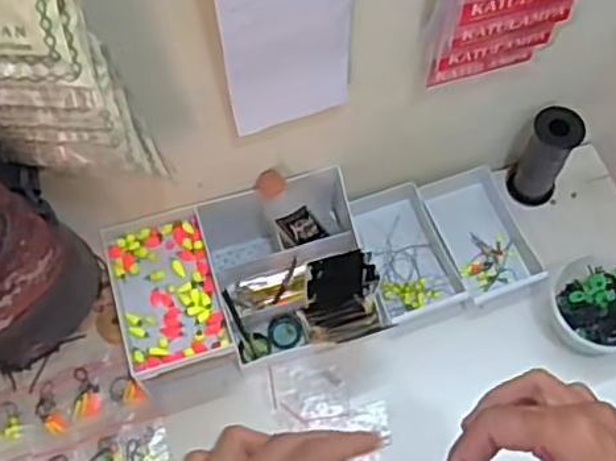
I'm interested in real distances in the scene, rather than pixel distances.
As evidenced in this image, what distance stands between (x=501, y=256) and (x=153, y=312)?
358 millimetres

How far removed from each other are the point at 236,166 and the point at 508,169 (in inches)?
12.34

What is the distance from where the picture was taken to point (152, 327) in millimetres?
665

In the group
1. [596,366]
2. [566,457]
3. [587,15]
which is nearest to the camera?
[566,457]

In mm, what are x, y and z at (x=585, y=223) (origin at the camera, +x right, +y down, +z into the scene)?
(291, -8, 783)

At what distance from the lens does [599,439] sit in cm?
34.2

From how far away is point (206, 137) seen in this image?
24.21 inches

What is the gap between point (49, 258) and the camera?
0.55 meters

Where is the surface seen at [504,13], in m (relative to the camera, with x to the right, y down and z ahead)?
(0.145, -0.160, 0.551)

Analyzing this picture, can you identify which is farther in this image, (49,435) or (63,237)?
(49,435)

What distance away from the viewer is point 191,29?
1.660 ft

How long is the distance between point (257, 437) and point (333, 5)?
28.5 centimetres

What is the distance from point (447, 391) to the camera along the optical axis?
72.5cm

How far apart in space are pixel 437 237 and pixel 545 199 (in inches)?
5.57

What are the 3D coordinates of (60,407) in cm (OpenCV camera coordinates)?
(-23.0, 16.5, 71.2)

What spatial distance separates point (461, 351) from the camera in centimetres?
74.3

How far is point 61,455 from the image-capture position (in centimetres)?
69.4

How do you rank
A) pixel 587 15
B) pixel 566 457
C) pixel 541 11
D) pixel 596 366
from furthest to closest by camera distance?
pixel 596 366, pixel 587 15, pixel 541 11, pixel 566 457

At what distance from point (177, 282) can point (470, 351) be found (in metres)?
0.29

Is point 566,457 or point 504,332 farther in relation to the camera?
point 504,332

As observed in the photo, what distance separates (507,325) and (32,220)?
1.515 feet

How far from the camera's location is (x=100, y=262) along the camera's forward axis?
679mm
